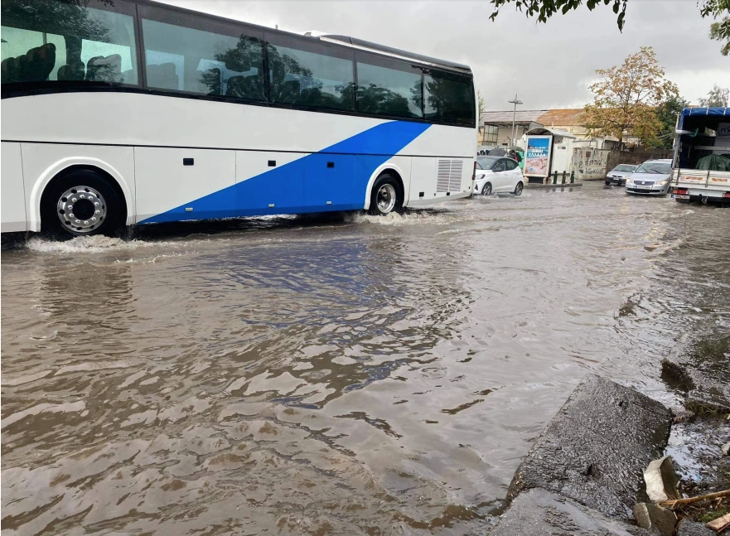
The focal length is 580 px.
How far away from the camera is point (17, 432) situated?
323 cm

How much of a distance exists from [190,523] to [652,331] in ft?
16.3

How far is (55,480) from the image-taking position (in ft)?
9.27

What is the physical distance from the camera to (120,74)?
842cm

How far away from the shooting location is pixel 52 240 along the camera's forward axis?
8328 millimetres

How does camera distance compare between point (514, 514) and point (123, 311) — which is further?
point (123, 311)

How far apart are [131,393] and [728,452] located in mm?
3713

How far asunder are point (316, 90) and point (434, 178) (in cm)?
421

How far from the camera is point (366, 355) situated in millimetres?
4742

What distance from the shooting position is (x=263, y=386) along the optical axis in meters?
4.04

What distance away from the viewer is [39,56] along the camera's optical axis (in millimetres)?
7504

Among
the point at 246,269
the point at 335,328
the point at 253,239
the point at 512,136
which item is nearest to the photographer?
the point at 335,328

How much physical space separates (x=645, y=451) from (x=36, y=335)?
4584 mm

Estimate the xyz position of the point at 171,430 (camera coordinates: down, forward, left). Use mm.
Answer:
(944, 3350, 1123)

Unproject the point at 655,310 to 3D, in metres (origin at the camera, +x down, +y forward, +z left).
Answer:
(0.49, 6.68, -3.37)

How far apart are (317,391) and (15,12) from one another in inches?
259

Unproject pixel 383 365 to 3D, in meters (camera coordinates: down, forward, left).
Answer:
(0.77, 4.55, -0.14)

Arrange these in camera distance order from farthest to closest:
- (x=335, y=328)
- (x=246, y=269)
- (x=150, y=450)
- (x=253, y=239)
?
(x=253, y=239) > (x=246, y=269) > (x=335, y=328) > (x=150, y=450)

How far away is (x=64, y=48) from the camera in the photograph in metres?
7.70

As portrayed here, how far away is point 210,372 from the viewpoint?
4227mm

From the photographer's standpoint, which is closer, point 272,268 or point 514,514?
point 514,514

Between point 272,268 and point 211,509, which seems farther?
point 272,268

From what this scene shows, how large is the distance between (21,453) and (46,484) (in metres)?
0.37
